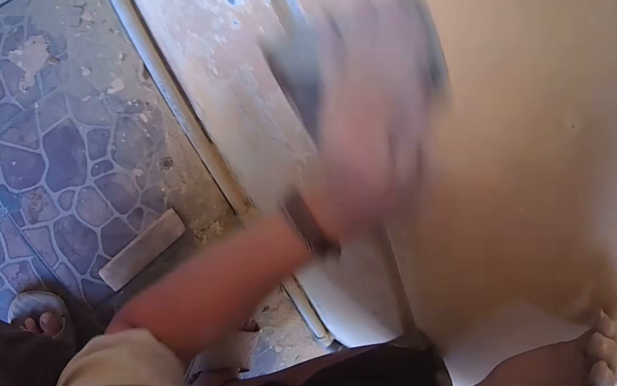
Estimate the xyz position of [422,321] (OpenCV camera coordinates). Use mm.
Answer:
(132, 147, 355)

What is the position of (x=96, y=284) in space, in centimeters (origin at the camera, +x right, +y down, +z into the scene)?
(-30.4, 13.9, 41.2)

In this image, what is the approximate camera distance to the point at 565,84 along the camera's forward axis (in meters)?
0.121

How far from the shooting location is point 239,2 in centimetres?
24.5

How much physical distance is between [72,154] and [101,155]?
1.65 inches

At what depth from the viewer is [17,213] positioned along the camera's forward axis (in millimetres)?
328

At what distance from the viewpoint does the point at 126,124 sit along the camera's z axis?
410 millimetres

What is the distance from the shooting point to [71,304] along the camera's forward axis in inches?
15.39

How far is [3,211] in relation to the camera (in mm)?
313

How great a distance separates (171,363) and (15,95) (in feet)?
1.243

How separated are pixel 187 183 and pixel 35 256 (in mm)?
258

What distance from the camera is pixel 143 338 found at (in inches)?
8.69

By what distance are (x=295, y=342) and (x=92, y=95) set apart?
0.595 metres

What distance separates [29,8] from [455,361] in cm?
70.2

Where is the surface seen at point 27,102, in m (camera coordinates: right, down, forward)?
(-0.362, -0.112, 0.314)

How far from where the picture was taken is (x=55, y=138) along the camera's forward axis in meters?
0.349

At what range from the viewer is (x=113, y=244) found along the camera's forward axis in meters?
0.425
